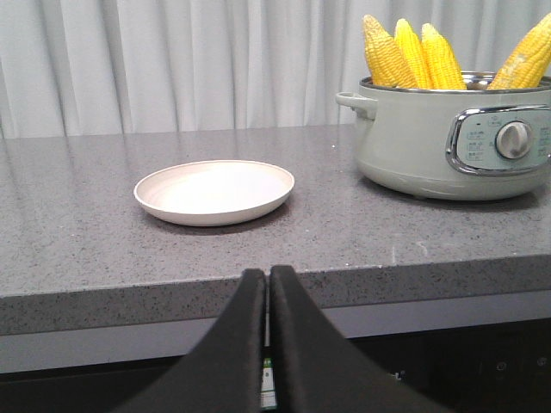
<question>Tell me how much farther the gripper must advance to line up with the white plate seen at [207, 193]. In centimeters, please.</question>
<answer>I'd say 41.8 cm.</answer>
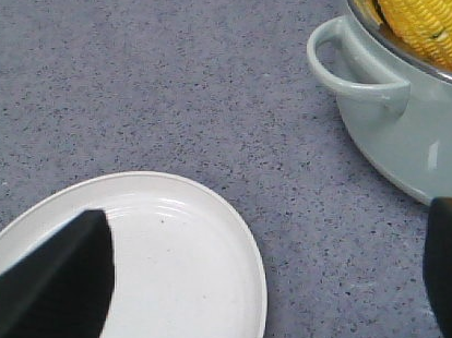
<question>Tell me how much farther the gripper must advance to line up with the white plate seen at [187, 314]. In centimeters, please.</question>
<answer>I'd say 16.8 cm.</answer>
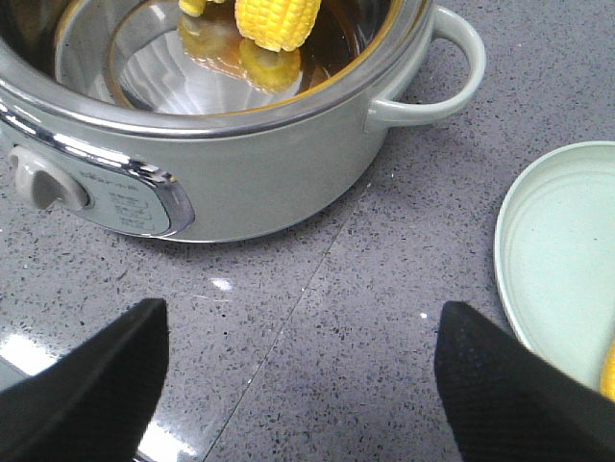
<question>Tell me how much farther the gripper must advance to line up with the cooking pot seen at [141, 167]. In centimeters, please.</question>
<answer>I'd say 9.5 cm.</answer>
